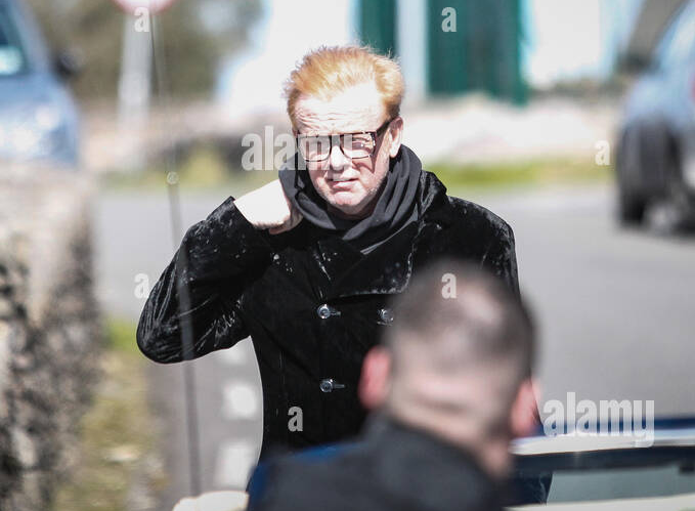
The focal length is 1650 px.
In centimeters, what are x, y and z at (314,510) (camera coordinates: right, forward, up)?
(-4, 196, -30)

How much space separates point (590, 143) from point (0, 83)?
19.6 m

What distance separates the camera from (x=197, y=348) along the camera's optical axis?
3.21 meters

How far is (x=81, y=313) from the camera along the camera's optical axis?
27.7 feet

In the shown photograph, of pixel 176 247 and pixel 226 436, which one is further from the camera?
pixel 226 436

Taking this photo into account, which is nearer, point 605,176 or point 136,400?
point 136,400

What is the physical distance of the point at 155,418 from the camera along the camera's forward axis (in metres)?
8.47

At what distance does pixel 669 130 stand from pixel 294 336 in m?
10.0

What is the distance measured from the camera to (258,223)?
10.2 feet

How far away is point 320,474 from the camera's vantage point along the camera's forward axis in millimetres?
1995

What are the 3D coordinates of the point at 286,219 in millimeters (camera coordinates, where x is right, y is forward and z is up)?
(-117, 3138, 68)

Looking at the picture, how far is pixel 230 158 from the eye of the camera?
88.6ft

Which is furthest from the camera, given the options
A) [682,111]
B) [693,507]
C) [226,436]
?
[682,111]

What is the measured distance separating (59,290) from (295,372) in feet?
13.6

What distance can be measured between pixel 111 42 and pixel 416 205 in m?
48.1

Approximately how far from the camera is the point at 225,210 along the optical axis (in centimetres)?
313

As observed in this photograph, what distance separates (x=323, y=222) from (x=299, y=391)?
1.07 ft

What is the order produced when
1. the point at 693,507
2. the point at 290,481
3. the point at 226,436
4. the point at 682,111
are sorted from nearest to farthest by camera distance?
the point at 290,481, the point at 693,507, the point at 226,436, the point at 682,111

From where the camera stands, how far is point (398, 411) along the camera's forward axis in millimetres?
2020

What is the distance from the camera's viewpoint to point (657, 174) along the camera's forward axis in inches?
549

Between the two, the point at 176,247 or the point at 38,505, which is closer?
the point at 176,247

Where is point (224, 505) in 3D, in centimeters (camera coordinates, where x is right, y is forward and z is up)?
(-22, 301, -45)

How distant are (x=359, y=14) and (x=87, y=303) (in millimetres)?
4420
